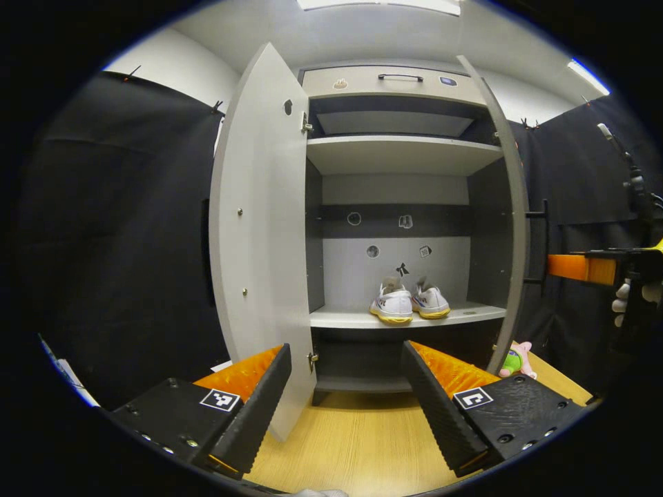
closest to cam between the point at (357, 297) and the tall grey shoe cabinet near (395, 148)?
tall grey shoe cabinet near (395, 148)

